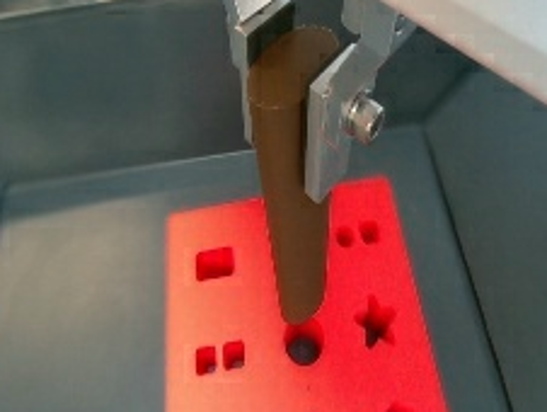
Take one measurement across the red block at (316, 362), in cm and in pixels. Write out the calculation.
Actual size ~ 23.0 cm
Edges: (165, 388), (430, 343)
Apparent size = sqrt((430 - 165)**2 + (388 - 343)**2) = 269 px
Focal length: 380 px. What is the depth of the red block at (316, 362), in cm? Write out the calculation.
Distance from the camera = focal length * actual size / apparent size = 380 * 23.0 / 269 = 32.5 cm
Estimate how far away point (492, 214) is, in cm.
38.7
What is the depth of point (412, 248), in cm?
41.8
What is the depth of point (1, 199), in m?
0.459
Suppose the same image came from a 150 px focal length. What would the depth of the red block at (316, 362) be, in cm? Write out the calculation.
Distance from the camera = focal length * actual size / apparent size = 150 * 23.0 / 269 = 12.8 cm
